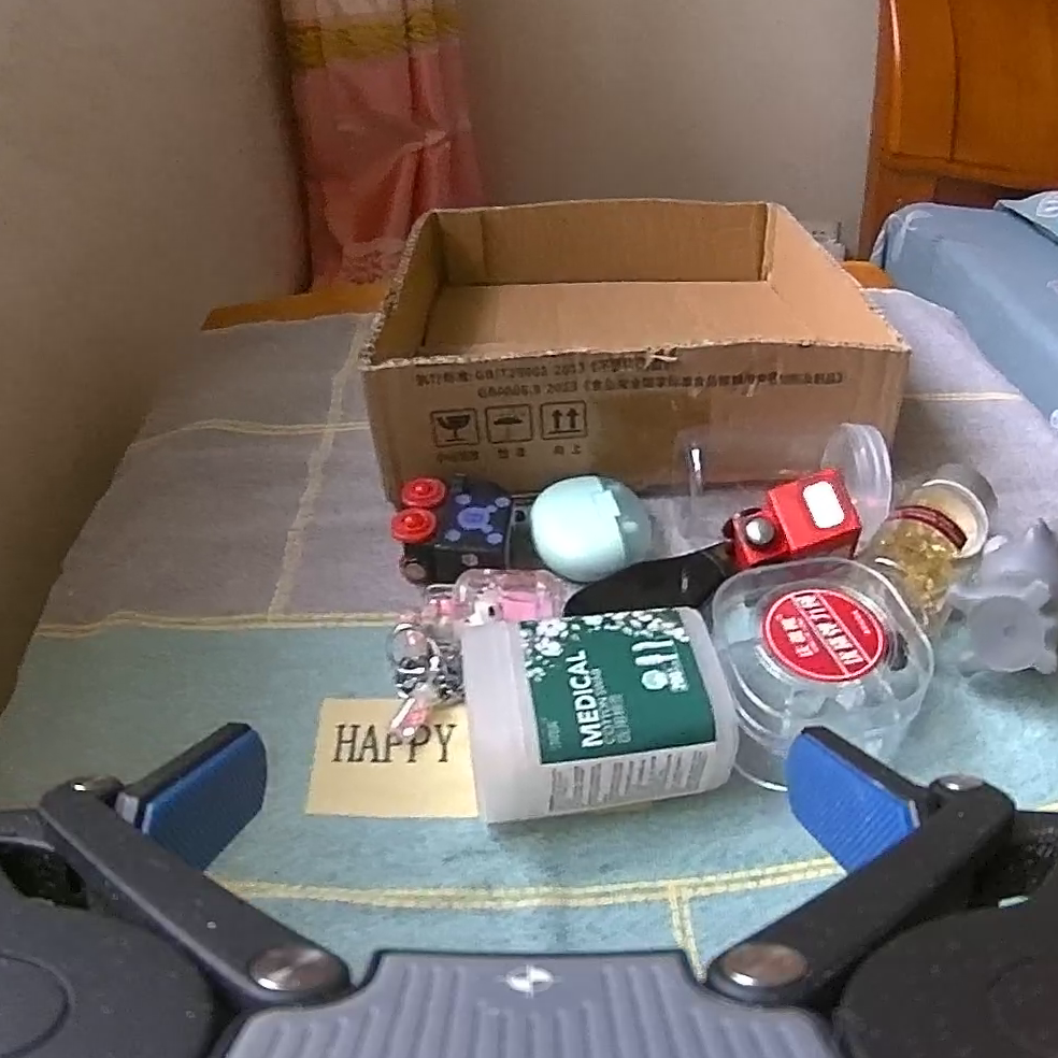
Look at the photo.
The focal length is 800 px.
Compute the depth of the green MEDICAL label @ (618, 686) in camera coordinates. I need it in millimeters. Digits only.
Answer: 243
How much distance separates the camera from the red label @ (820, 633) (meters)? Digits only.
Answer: 0.257
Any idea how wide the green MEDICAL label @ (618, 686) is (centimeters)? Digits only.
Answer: 5.3
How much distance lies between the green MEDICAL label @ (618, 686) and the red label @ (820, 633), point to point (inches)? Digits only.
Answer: 2.9
